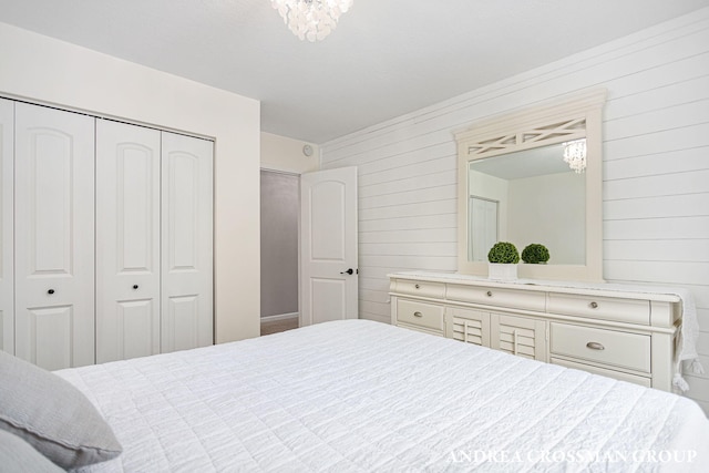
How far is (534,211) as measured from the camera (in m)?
2.60

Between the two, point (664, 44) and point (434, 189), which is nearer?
point (664, 44)

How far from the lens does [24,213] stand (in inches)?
85.5

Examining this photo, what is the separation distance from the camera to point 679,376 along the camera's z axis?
5.96ft

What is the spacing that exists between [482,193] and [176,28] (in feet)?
8.21

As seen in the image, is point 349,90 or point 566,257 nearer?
point 566,257

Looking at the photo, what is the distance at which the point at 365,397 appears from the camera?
1.09 meters

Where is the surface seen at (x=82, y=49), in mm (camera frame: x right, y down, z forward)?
(-1838, -1265, 2352)

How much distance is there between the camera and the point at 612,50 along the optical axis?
2.28 m

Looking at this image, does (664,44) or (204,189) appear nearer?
(664,44)

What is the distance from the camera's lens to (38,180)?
2213 mm

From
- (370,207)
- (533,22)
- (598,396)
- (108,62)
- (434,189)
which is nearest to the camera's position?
(598,396)

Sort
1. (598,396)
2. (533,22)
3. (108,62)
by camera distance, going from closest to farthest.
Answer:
(598,396) < (533,22) < (108,62)

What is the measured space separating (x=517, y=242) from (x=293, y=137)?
2.82 metres

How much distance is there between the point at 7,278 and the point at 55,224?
0.40 m

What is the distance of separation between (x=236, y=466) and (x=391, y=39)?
2360 millimetres

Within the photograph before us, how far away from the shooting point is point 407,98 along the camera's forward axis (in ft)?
10.3

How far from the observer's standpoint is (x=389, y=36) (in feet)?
7.22

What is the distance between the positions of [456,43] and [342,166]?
2141 millimetres

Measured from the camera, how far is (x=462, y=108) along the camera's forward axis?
307cm

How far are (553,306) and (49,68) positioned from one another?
3.52m

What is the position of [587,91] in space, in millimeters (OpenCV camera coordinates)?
(1580, -983, 2357)

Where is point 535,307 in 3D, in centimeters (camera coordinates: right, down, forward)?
(115, 45, 221)
